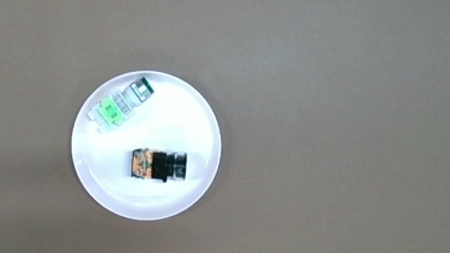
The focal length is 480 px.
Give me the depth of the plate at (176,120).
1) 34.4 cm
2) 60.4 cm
2
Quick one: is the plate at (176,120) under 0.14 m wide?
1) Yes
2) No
2
